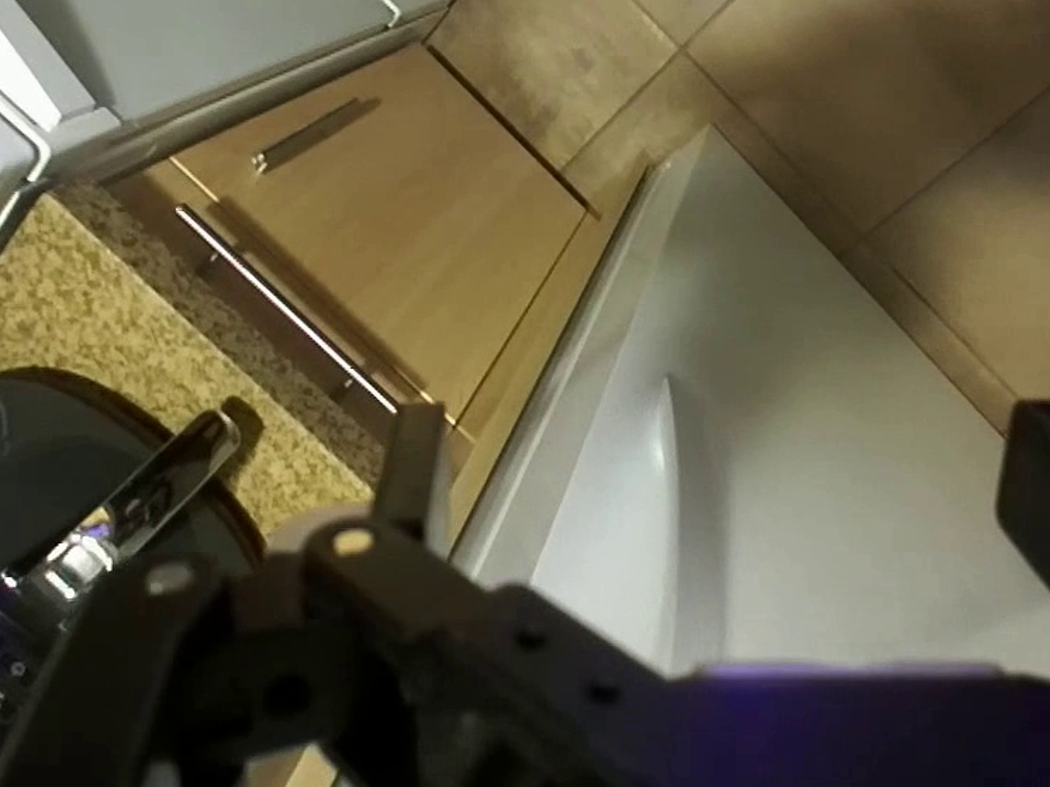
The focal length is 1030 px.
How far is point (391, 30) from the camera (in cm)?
120.2
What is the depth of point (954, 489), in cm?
102.9
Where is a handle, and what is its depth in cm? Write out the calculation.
Position in the image: (186, 213)
Edges: (173, 210), (380, 405)
Size in pixels = √((380 − 173)² + (405 − 210)²) = 284 px
Actual size ≈ 20.0 cm
Distance = focal length × actual size ÷ size in pixels = 1030 × 20.0 ÷ 284 = 72.5 cm
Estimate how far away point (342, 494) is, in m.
0.68
